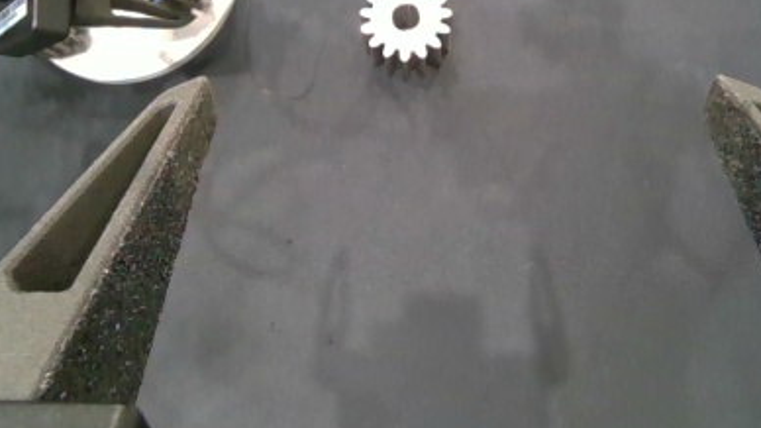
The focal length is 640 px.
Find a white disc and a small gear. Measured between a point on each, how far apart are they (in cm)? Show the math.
White disc: pixel (124, 55), depth ≈ 37.4 cm
Small gear: pixel (406, 16), depth ≈ 35.7 cm
Difference in the image plane ≈ 16.7 cm
Depth difference = 37.4 - 35.7 = 1.7 cm
Distance = √(difference in the image plane² + depth difference²) = √(16.7² + 1.7²) = 16.8 cm
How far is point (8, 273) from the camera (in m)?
0.078
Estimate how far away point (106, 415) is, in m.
0.063
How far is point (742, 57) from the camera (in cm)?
36.3
